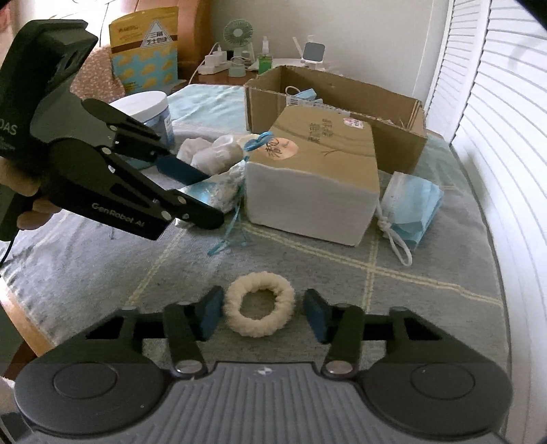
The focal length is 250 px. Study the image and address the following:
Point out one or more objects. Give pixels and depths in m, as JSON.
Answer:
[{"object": "blue face mask", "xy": [412, 205], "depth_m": 0.187}, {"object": "cream fluffy scrunchie", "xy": [259, 313], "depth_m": 0.158}]

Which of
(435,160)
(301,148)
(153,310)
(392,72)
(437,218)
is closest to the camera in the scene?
(153,310)

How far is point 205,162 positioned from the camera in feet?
0.781

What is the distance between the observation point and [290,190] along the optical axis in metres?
0.176

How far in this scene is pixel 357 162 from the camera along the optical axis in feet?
0.574

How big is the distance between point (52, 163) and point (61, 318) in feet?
0.411

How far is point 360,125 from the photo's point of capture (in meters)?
0.223

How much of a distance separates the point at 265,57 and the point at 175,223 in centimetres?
74.3

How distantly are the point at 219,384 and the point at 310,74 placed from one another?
1.370ft

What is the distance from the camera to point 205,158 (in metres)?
0.238

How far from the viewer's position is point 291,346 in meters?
0.146

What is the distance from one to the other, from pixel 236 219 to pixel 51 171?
0.144 meters

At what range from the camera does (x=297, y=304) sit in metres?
0.165

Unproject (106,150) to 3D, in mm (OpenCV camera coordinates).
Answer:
(-101, -55, 136)

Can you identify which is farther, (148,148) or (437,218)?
(437,218)

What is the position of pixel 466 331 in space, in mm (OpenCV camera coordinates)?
(159, 75, 143)

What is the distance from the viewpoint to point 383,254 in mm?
194

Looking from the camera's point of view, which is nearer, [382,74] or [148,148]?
[148,148]
